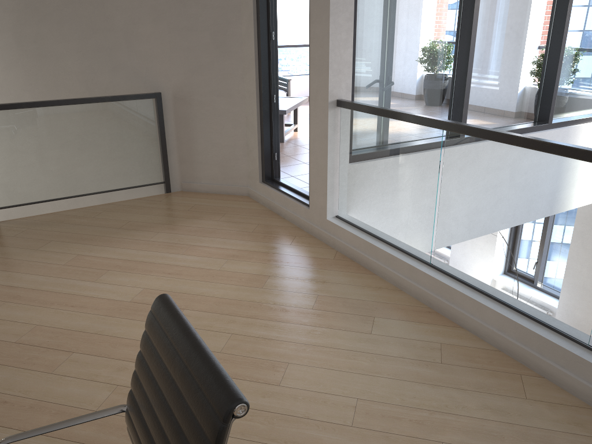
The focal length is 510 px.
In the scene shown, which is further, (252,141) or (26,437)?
(252,141)

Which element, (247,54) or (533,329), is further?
(247,54)

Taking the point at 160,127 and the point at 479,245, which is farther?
the point at 160,127

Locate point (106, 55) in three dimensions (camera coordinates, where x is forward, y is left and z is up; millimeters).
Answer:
(4986, 1847, 1622)

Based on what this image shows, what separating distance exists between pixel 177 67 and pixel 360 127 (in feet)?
7.24

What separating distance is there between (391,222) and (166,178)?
2658 millimetres

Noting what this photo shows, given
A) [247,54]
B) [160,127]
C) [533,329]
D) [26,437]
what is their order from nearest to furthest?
[26,437], [533,329], [247,54], [160,127]

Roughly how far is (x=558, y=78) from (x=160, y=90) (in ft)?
12.6

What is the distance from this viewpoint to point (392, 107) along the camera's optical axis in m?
4.17

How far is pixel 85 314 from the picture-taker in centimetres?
306

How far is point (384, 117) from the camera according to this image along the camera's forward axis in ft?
10.7

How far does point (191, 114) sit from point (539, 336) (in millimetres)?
3691

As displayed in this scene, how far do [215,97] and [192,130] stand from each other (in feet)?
1.36

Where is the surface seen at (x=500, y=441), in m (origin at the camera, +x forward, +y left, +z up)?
(2.11, -0.84, -0.90)

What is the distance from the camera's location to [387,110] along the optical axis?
3.22 metres

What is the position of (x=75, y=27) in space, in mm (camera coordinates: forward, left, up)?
(4961, 2134, 1882)

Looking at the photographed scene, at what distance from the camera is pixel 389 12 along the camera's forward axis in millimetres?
3865

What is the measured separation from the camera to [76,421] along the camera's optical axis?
4.27 ft

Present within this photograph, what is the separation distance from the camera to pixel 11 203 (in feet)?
14.9

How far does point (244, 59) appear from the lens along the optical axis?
464cm

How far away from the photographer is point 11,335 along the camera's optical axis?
9.38 ft

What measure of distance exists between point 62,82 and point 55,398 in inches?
151

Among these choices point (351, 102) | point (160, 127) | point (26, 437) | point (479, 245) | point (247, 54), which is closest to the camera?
point (26, 437)
